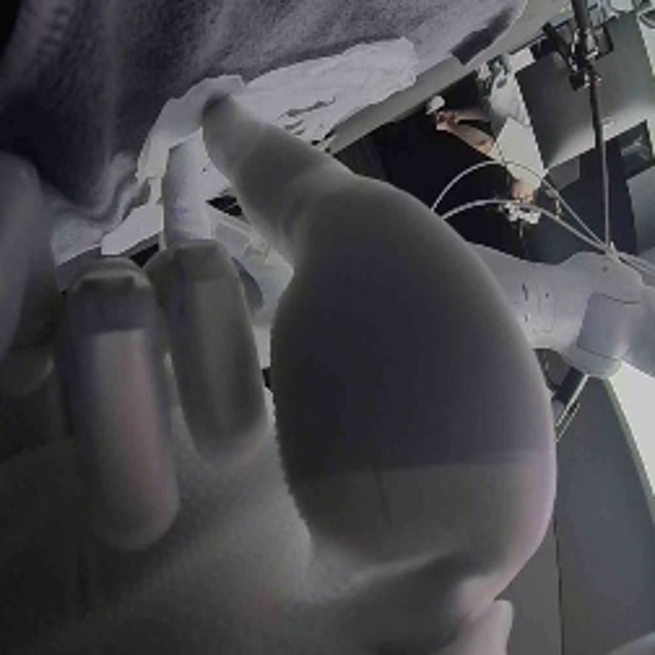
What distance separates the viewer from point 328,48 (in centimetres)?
12.0

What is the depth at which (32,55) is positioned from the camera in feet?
0.100

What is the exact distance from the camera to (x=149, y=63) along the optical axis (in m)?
0.063

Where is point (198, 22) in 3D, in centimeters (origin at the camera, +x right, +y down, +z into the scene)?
(-2.5, -4.9, 5.6)

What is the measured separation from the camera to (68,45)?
0.034 m

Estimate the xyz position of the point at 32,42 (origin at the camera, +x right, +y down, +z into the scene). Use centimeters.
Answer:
(-3.9, -2.9, 2.8)

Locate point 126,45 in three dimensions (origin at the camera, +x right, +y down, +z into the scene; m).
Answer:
(-0.039, -0.044, 0.052)

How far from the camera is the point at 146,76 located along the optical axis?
0.068 metres

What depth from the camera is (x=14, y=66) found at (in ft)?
0.099

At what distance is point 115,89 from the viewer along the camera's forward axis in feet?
0.195

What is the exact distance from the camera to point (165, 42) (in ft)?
0.193

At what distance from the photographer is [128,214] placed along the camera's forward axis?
7.26 inches
